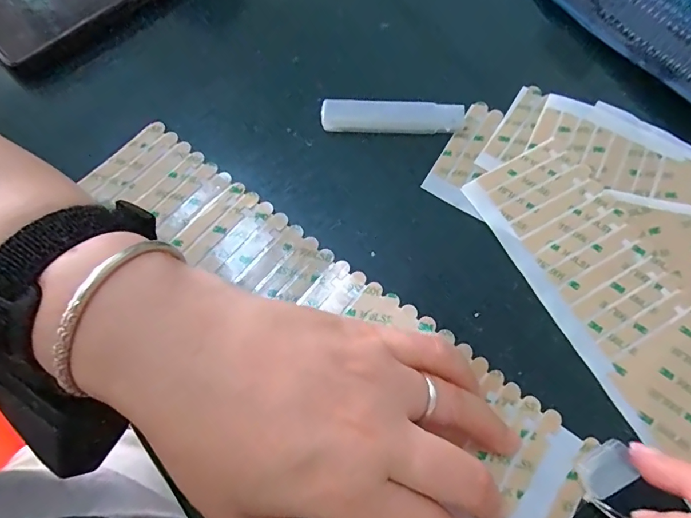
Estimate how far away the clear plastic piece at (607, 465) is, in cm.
20.0
